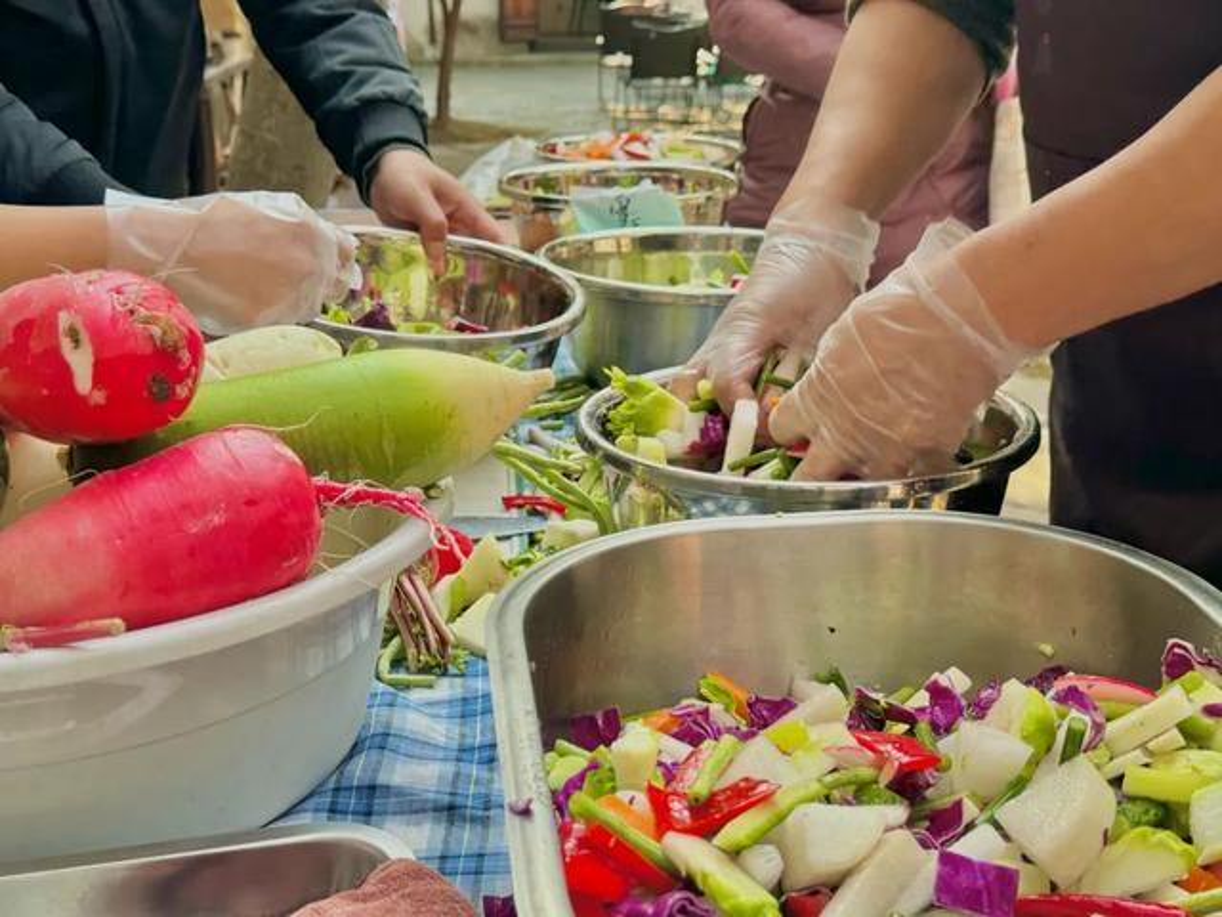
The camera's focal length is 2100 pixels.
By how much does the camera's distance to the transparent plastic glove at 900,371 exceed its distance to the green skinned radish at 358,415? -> 16.4 centimetres
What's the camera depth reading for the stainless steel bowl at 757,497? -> 109.9 centimetres
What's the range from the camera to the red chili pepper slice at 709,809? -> 89.3 centimetres
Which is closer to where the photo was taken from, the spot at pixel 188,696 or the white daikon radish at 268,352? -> the spot at pixel 188,696
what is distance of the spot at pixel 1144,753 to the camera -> 93.2 centimetres
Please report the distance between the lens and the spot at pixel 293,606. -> 86.3 centimetres
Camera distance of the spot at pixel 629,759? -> 93.0 centimetres
